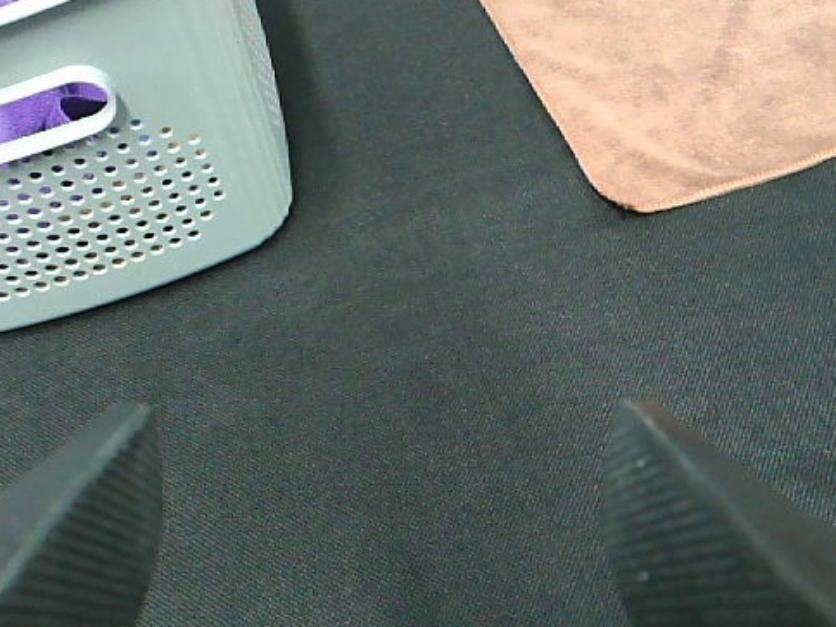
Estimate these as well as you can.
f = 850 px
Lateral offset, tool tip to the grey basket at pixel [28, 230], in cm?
Left by 16.5cm.
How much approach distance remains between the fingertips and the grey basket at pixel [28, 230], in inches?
11.3in.
